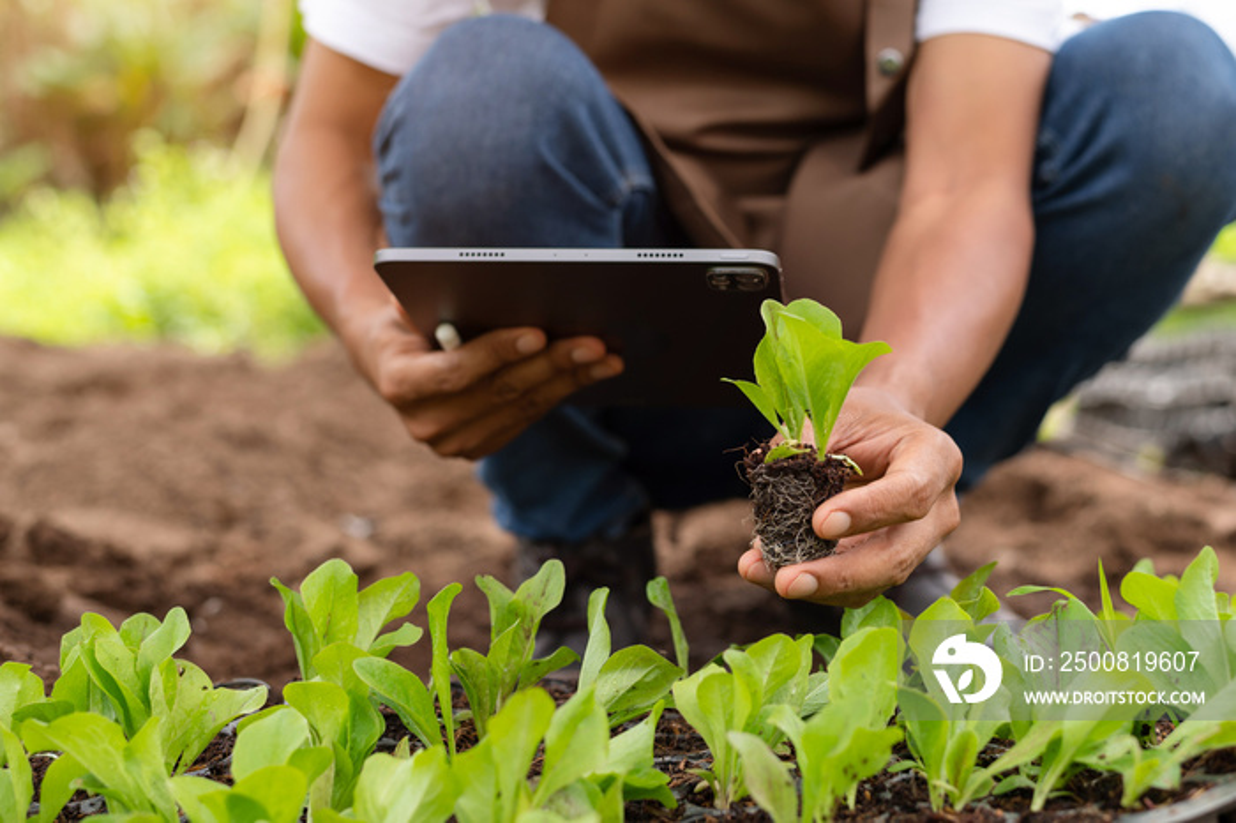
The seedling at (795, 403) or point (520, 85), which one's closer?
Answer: Point (520, 85) and the seedling at (795, 403) differ in depth, and the closer of them is the seedling at (795, 403).
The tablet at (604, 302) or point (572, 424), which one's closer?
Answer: Point (572, 424) and the tablet at (604, 302) differ in depth, and the closer of them is the tablet at (604, 302).
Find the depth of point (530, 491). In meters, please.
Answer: Measured from the camera, point (530, 491) is 1.292 m away.
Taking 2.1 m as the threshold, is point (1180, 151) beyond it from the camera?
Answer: No.
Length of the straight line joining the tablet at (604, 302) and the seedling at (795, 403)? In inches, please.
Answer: Between the tablet at (604, 302) and the seedling at (795, 403), the distance is 8.5 in.
